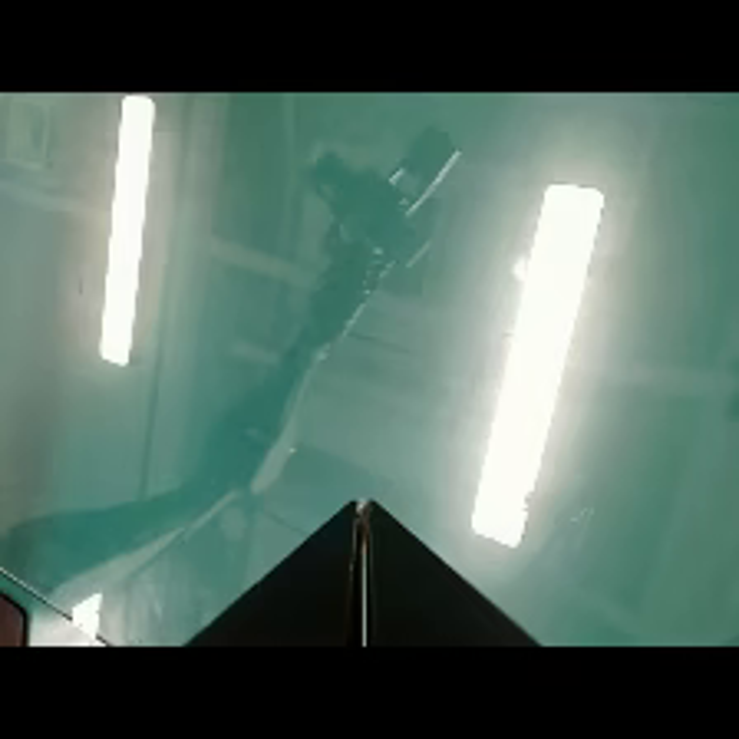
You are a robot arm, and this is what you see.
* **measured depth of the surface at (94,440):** 564 mm
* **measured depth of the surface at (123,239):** 510 mm
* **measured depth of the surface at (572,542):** 364 mm
